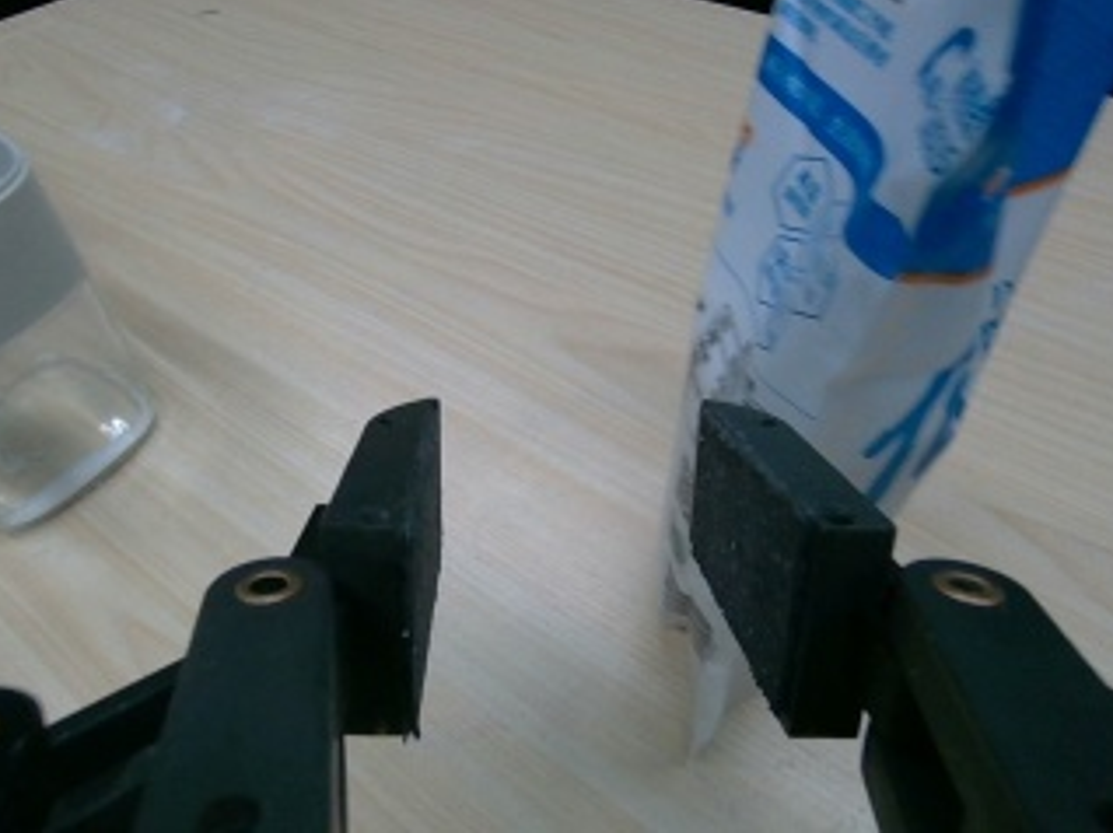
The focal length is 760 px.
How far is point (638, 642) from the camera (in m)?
0.220
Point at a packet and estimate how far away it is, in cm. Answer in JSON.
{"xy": [929, 92], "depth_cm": 10.2}
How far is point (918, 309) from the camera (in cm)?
10.4
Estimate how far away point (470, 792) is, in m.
0.195
